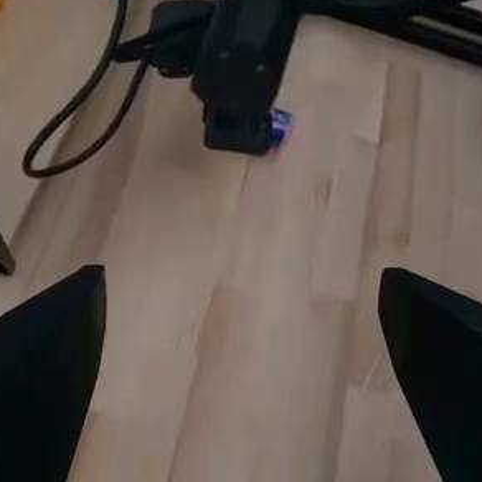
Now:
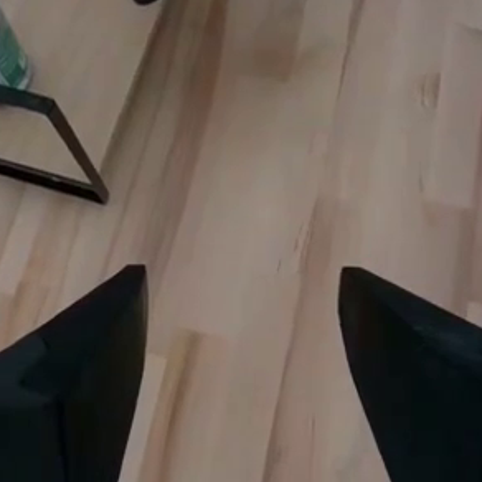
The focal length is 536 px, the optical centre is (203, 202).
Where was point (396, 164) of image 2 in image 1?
[290, 254]
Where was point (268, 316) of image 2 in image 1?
[162, 395]
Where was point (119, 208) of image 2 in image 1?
[23, 283]
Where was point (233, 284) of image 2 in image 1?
[131, 362]
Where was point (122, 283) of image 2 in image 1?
on the gripper
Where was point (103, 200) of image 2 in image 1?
[9, 272]
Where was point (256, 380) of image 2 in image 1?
[146, 460]
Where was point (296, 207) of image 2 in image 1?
[196, 289]
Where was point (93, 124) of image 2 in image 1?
[6, 197]
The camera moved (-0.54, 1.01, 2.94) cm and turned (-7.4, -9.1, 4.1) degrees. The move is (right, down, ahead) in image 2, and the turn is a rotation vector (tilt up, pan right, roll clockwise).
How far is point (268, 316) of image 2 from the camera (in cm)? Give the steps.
In image 1: (162, 395)
Lens distortion: small
Corrected for the turn = (162, 395) rotated by (7.4, 9.1, -4.1) degrees = (258, 319)
Shift in x = 258 − 268 = -10 px
Pixels from centre = 258 − 203 = 55 px
Depth = (focal length × move right − pixels from centre × move ahead) / shift = (536 × (-0.54) − 55 × 2.94) / (-10) = (-289.44 − 161.7) / (-10) = -451.14 / (-10) = 45.1 cm
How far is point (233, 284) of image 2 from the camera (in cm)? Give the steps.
In image 1: (131, 362)
Lens distortion: small
Corrected for the turn = (131, 362) rotated by (7.4, 9.1, -4.1) degrees = (226, 290)
Shift in x = 226 − 233 = -7 px, too small to triangulate
Estimated depth ≈ 45.1 cm
